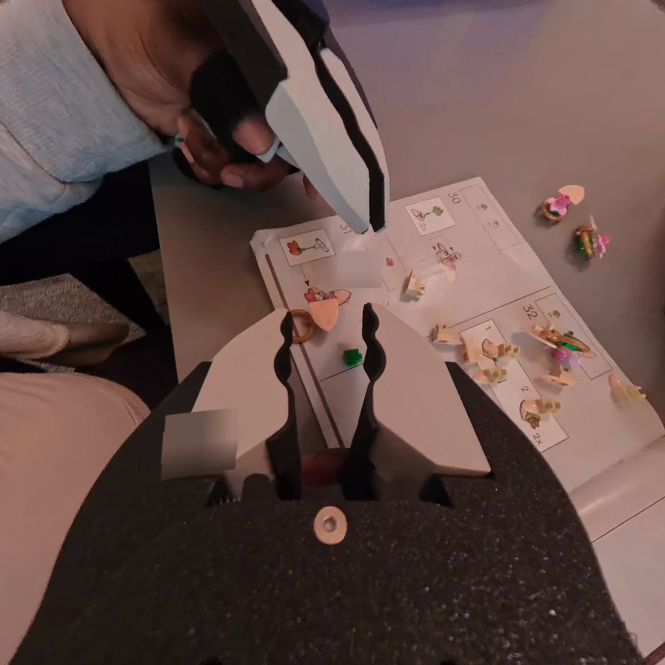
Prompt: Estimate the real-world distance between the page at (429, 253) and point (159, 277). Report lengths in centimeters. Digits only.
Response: 97

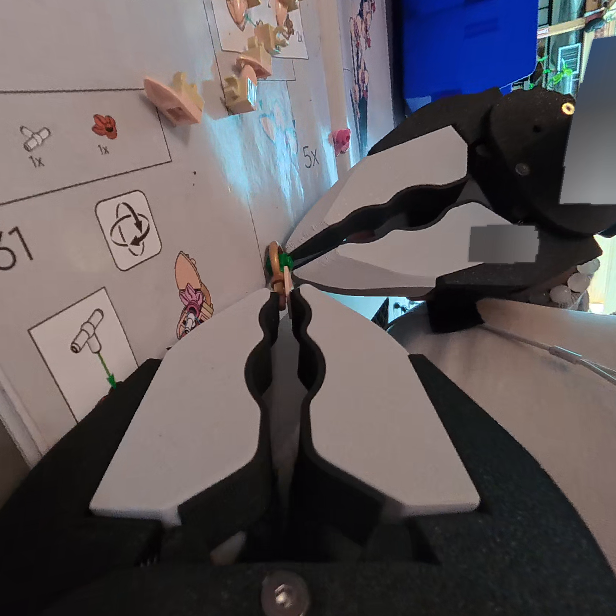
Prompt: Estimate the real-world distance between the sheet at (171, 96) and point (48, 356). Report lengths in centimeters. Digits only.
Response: 7

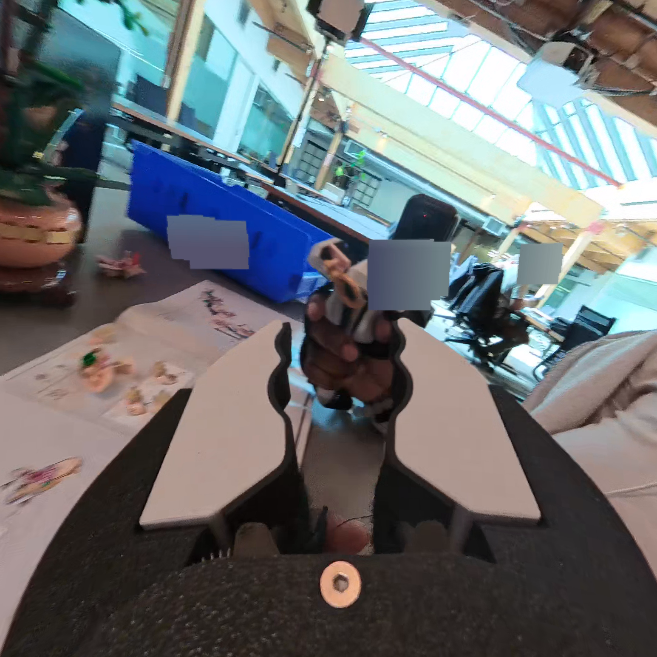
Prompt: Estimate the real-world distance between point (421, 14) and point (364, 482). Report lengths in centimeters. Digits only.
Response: 606

